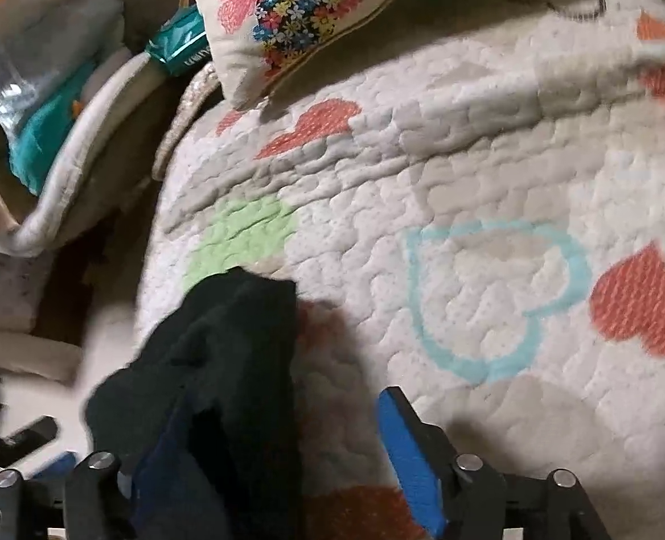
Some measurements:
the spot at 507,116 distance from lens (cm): 18.1
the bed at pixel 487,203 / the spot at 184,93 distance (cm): 41.0
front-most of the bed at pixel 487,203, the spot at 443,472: spot at 443,472
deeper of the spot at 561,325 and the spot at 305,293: spot at 305,293
